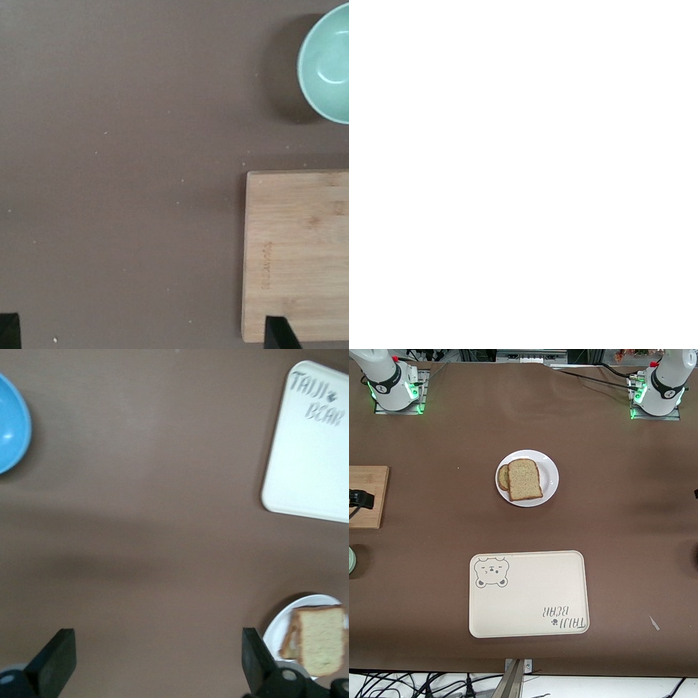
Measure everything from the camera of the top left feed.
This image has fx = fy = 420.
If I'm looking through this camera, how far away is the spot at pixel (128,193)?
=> Approximately 0.507 metres.
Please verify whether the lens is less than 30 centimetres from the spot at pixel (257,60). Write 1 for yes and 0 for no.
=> 0
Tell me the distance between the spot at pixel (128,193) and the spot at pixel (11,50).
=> Approximately 0.209 metres.
